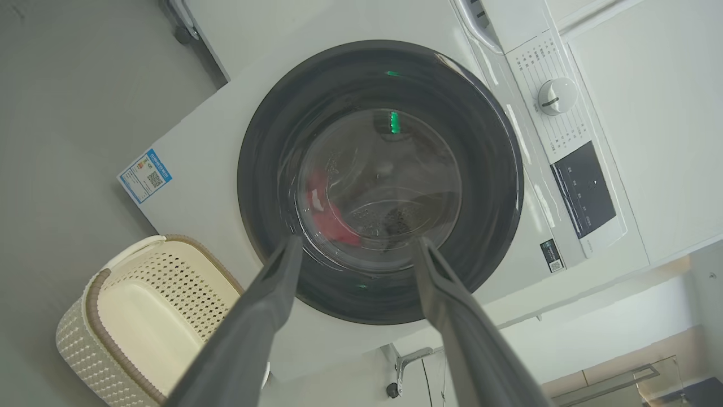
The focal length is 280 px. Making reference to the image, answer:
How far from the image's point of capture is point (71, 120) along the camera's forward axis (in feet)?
1.77

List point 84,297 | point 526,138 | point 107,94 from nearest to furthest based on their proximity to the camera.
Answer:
point 84,297 < point 526,138 < point 107,94

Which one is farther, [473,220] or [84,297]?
[473,220]

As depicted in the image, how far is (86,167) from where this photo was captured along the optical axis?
20.74 inches

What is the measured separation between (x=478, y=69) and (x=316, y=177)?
1.045 ft

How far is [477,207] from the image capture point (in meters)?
0.44

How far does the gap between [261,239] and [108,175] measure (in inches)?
14.92

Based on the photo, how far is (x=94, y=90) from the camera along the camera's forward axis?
629 mm

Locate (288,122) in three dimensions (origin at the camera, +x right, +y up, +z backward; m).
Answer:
(-0.117, 0.152, -0.444)

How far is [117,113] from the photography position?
26.20 inches

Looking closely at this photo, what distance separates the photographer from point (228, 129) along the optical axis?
1.470ft

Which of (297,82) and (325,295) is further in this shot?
(325,295)

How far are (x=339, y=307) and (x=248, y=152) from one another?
0.31 metres

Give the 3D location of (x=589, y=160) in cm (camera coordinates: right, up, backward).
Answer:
(34.2, 8.4, -40.5)

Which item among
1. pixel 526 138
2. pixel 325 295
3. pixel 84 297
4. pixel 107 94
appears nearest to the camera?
pixel 84 297

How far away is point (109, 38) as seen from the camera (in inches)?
29.71

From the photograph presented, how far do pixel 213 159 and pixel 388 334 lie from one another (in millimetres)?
460

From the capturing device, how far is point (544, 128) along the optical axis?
1.300ft

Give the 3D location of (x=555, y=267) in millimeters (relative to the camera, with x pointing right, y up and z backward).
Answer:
(330, -86, -464)

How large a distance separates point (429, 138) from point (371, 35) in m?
0.17

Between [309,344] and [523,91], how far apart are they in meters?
0.58

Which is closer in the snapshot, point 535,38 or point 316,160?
point 535,38

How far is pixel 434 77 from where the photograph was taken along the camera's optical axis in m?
0.39
